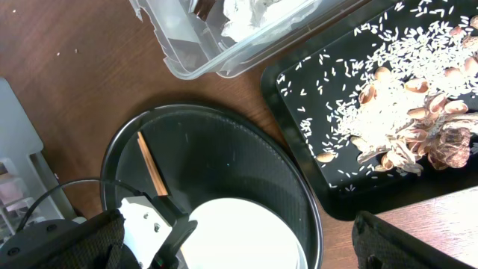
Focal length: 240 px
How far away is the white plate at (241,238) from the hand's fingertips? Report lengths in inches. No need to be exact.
11 in
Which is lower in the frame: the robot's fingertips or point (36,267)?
point (36,267)
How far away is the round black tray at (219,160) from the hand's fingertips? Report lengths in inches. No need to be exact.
10 in
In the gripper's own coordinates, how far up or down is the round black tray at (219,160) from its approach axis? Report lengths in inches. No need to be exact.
down by 4 in
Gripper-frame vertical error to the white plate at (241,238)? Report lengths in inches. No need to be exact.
down by 8 in
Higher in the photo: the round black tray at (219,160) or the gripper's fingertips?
the round black tray at (219,160)
